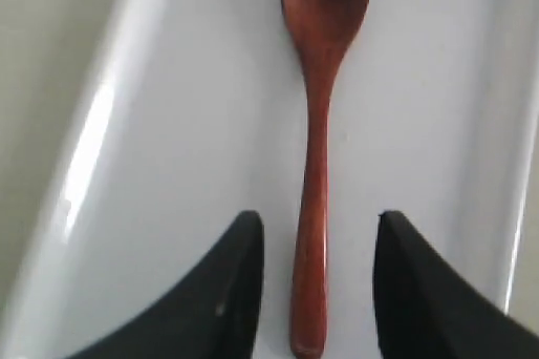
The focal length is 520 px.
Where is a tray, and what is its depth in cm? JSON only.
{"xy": [186, 138], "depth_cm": 23.6}
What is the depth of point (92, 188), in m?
0.23
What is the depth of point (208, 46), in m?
0.24
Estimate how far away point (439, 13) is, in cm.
25.5
